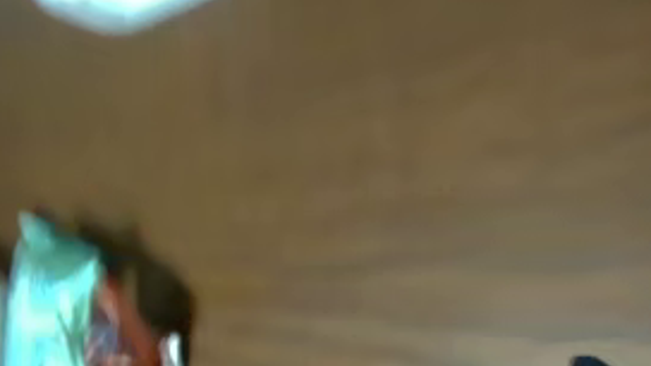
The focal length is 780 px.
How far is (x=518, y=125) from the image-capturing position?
29.3 centimetres

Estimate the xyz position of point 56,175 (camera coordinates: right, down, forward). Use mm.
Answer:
(-146, -4, 415)

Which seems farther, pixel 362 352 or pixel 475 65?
pixel 362 352

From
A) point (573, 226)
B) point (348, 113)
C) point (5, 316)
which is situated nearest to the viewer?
point (573, 226)

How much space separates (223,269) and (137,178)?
68 mm

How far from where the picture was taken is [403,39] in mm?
314

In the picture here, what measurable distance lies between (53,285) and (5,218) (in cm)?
8.0

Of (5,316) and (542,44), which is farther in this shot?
(5,316)

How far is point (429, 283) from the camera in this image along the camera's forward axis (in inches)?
12.30

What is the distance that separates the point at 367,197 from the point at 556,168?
78 mm

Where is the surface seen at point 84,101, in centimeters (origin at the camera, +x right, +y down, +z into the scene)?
(-12.7, -4.3, 40.3)

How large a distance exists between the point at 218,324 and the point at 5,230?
155 millimetres

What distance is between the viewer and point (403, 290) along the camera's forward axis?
1.043 feet

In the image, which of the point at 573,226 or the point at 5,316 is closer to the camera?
the point at 573,226

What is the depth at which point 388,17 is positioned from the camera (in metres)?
0.317

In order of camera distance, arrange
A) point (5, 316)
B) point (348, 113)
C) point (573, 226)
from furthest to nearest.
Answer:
point (5, 316) → point (348, 113) → point (573, 226)

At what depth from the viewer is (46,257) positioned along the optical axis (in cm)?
40.0

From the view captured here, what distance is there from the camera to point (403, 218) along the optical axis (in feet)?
1.039

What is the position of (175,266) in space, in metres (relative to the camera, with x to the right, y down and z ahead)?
(-0.073, 0.040, 0.376)

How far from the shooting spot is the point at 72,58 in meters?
0.406

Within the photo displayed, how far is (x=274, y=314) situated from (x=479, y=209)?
0.107m

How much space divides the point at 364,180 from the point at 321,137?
0.028 metres

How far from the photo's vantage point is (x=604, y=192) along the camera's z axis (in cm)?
27.9
